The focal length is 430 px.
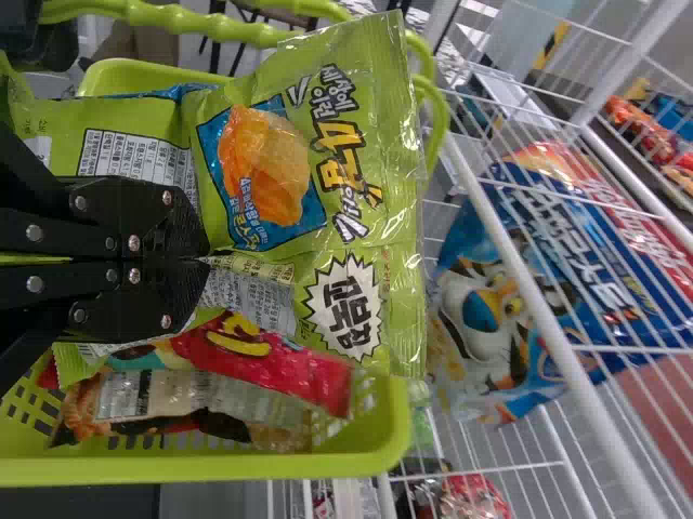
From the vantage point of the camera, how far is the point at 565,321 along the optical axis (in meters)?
0.41

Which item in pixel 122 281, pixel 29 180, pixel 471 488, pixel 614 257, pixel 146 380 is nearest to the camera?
pixel 29 180

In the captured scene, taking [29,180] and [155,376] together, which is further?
[155,376]

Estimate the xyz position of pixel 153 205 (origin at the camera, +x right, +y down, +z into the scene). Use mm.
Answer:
(-66, -17, 141)

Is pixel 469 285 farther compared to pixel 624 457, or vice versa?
pixel 469 285

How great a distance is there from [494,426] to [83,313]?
0.51 metres

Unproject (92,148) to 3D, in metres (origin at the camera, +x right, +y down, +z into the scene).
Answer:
(-0.122, -0.051, 0.199)

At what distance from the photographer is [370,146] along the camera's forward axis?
17.6 centimetres

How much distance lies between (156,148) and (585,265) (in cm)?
39.5

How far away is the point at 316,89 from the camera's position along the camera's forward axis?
180mm

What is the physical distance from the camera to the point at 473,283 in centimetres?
49.6

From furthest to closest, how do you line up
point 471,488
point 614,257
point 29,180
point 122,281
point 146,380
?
point 471,488 > point 614,257 > point 146,380 > point 122,281 > point 29,180

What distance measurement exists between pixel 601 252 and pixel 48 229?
45.4cm

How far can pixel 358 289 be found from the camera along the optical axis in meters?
0.18

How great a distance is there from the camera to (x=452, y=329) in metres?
0.51

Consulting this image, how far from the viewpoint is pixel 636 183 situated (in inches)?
18.57

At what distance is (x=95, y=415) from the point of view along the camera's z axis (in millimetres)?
318

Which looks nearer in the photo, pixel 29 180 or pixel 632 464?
pixel 29 180

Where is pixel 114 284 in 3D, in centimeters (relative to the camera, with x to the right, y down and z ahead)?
(-6.9, 0.8, 12.3)

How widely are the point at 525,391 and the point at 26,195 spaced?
1.513 ft

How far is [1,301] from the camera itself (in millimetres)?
86

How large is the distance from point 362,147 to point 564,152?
1.400ft

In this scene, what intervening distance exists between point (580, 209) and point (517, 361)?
6.85 inches
